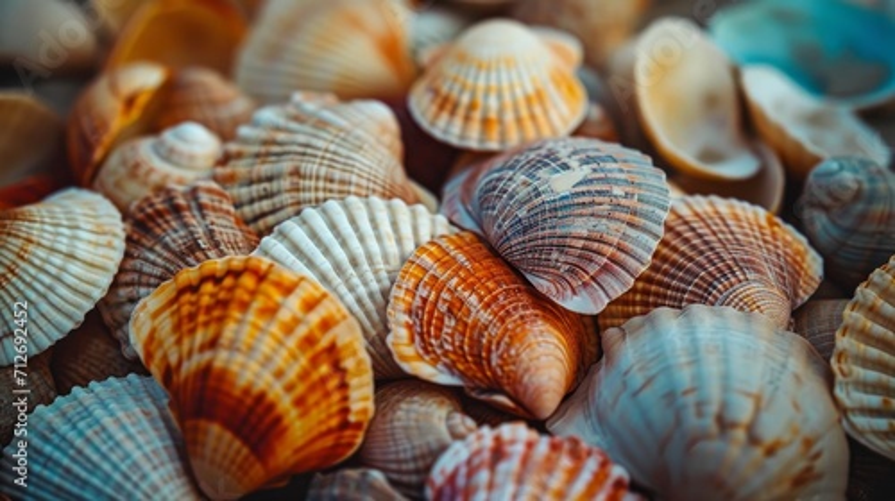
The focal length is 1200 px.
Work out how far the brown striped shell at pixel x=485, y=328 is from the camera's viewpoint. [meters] Relative to the camera, the brown striped shell at pixel x=485, y=328 sits at a depth of 0.209 meters.
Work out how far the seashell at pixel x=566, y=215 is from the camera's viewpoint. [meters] Relative to the camera, the seashell at pixel x=566, y=215 sits at a depth of 0.215 meters.
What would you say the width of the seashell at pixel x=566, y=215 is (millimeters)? A gripper closing on the seashell at pixel x=566, y=215 needs an opening of about 40 millimeters.
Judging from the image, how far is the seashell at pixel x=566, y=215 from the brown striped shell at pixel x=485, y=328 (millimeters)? The distance separating the seashell at pixel x=566, y=215 and the brown striped shell at pixel x=485, y=328 is roughly 25 millimeters.
